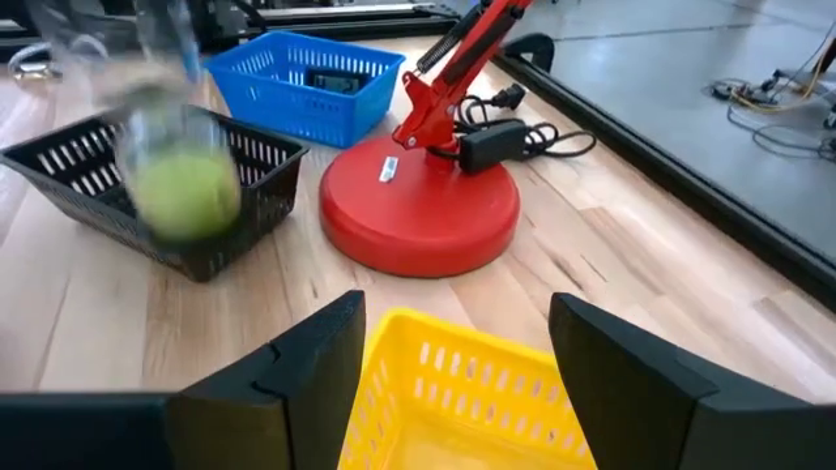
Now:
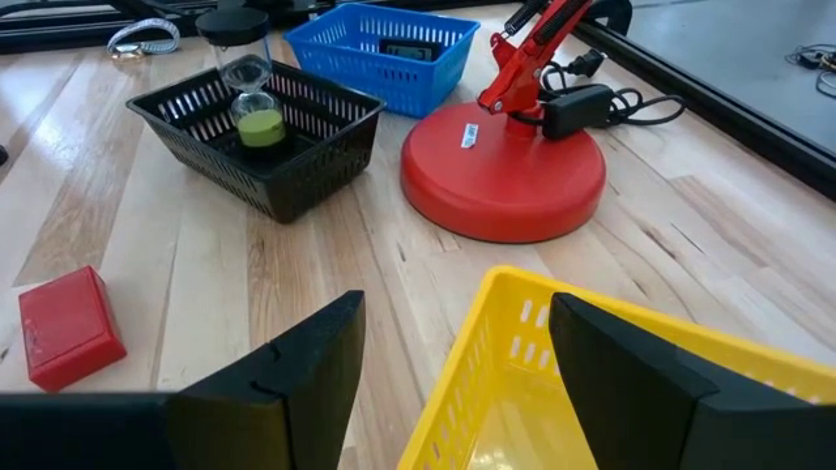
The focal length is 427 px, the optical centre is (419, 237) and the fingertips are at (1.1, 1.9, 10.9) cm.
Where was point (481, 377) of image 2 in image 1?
[383, 416]
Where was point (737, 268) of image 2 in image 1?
[637, 297]
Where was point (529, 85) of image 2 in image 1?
[443, 121]
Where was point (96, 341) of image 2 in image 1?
out of view
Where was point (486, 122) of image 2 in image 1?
[405, 155]
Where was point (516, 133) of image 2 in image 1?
[435, 167]
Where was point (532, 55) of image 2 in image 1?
[440, 94]
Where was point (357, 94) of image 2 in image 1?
[276, 138]
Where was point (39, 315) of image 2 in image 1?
out of view
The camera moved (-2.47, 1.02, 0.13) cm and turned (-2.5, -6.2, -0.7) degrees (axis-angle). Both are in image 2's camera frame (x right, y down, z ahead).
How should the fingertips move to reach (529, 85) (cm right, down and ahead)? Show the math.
In image 1: (443, 121)
Lens distortion: small
With the camera's turn undone = (443, 121) rotated by (2.5, 6.2, 0.7) degrees = (492, 100)
Shift in x = 492 - 529 = -37 px
Pixels from centre = 492 - 419 = 73 px
Depth = (focal length × move right - pixels from centre × move ahead) / shift = (427 × (-2.47) - 73 × 0.13) / (-37) = (-1054.69 - 9.49) / (-37) = -1064.18 / (-37) = 28.8 cm
Right of the camera ≈ 7.6 cm
Down from the camera ≈ -10.4 cm
Offset = (right, down, depth) - fingertips = (7.6, -10.4, 28.8) - (1.1, 1.9, 10.9) = (6.5, -12.3, 17.9) cm
Is that point where the fingertips would close? no
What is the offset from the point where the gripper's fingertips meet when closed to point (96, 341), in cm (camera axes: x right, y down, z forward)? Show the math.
In image 1: out of view, so can't triangulate
Depth ≈ 20.5 cm
Right of the camera ≈ -15.7 cm
Down from the camera ≈ 5.0 cm
Offset = (right, down, depth) - fingertips = (-15.7, 5.0, 20.5) - (1.1, 1.9, 10.9) = (-16.8, 3.1, 9.6) cm
Is that point where the fingertips would close? no
